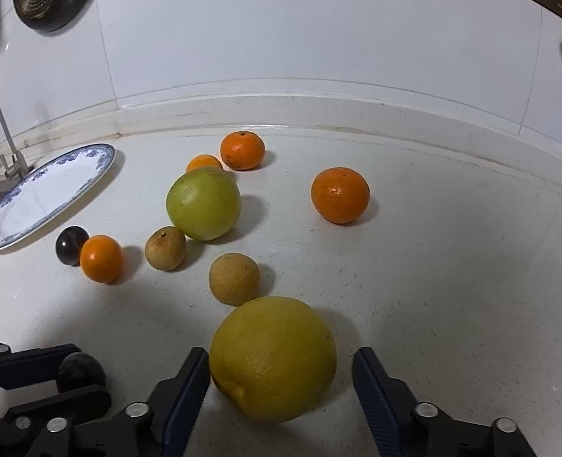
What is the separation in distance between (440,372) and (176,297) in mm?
152

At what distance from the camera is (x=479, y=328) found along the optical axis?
135mm

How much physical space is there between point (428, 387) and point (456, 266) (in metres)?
0.093

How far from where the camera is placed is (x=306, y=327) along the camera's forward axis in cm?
9.6

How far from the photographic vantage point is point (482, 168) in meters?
0.290

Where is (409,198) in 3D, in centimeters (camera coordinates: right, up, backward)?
(11.0, 2.9, -23.4)

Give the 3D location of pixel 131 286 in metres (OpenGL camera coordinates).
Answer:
(-0.097, -0.035, -0.168)

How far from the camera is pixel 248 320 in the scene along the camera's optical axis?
0.321 ft

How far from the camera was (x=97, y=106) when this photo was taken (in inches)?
15.57

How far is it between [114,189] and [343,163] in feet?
0.768

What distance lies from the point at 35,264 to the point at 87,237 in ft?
0.234

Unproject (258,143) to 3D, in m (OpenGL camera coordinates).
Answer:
(-0.021, 0.078, -0.260)

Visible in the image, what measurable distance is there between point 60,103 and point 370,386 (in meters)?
0.615

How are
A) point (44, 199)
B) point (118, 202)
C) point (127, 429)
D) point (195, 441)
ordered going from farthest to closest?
point (44, 199), point (118, 202), point (195, 441), point (127, 429)

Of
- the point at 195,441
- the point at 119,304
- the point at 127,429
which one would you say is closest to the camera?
the point at 127,429

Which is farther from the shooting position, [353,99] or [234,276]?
[353,99]

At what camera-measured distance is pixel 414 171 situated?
0.272m

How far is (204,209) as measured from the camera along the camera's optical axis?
0.171 meters

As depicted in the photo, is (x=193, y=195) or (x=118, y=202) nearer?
(x=193, y=195)

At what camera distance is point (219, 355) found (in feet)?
0.314

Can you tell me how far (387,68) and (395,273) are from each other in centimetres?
25.9

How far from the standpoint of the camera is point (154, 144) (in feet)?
1.161
